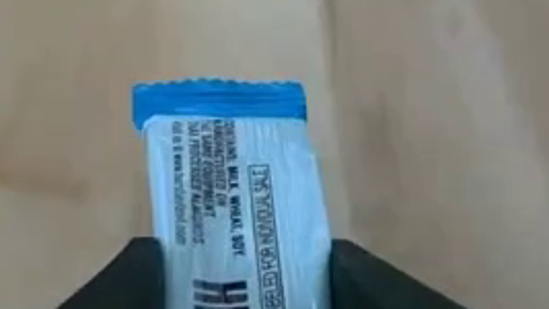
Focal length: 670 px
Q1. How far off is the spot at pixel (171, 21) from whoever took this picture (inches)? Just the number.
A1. 6.9

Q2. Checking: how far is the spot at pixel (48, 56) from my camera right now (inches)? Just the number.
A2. 6.4

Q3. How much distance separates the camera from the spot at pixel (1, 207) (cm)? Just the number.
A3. 13.4

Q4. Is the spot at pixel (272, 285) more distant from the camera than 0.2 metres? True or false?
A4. False.

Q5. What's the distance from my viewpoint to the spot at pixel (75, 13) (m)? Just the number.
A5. 0.174

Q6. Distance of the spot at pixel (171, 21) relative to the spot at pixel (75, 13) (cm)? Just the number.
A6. 2.6

